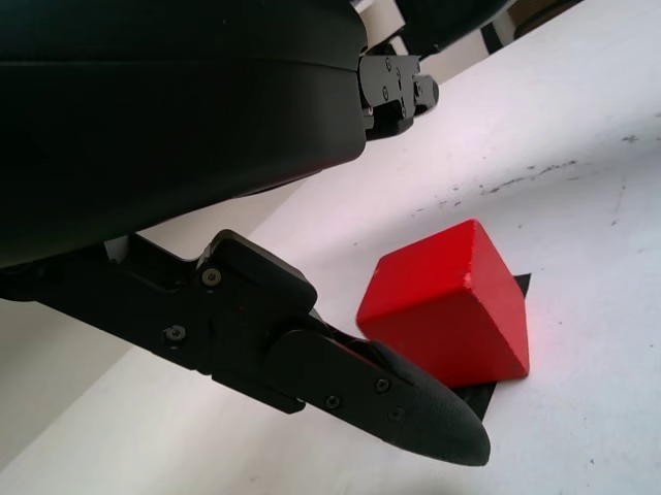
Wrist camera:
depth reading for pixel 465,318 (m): 0.144
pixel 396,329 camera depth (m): 0.158
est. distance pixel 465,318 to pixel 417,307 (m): 0.017
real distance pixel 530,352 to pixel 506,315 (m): 0.020
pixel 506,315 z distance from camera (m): 0.156
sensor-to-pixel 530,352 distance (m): 0.161
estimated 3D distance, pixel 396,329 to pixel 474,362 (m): 0.033
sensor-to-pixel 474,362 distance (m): 0.156
